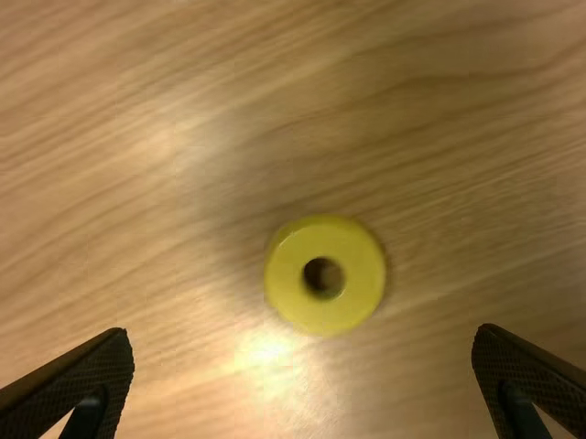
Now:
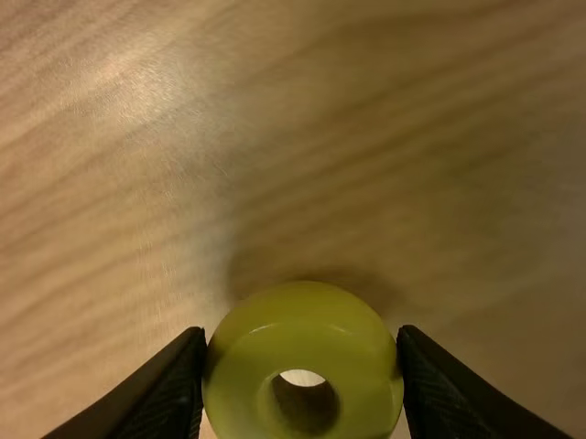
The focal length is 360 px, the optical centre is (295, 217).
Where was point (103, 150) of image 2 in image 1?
[249, 140]
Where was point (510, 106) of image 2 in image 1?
[511, 133]
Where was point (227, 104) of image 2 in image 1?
[333, 118]
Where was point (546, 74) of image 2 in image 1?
[533, 116]
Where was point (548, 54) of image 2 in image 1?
[534, 104]
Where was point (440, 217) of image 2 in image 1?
[466, 201]
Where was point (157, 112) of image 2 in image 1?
[288, 118]
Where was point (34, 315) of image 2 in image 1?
[174, 251]
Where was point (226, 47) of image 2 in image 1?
[337, 84]
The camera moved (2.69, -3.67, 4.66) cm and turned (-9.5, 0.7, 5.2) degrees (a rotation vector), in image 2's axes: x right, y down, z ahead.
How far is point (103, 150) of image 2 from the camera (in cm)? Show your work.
Match in image 1: (249, 140)
Lens distortion: small
Corrected for the turn = (249, 140) rotated by (9.5, -0.7, -5.2) degrees = (232, 80)
Disparity in x = 232 − 103 = 129 px
Pixels from centre = 232 − 295 = -63 px
Depth = (focal length × move right − pixels from centre × move ahead) ÷ disparity = (360 × 2.69 − (-63) × 4.66) ÷ 129 = (968.4 − (-293.58)) ÷ 129 = 1261.98 ÷ 129 = 9.8 cm
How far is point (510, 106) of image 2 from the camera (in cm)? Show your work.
Match in image 1: (511, 133)
Lens distortion: small
Corrected for the turn = (511, 133) rotated by (9.5, -0.7, -5.2) degrees = (506, 47)
Disparity in y = 47 − 106 = -59 px
Pixels from centre = 47 − 217 = -170 px
Depth = (focal length × move down − pixels from centre × move ahead) ÷ disparity = (360 × (-3.67) − (-170) × 4.66) ÷ (-59) = (-1321.2 − (-792.2)) ÷ (-59) = -529 ÷ (-59) = 9.0 cm
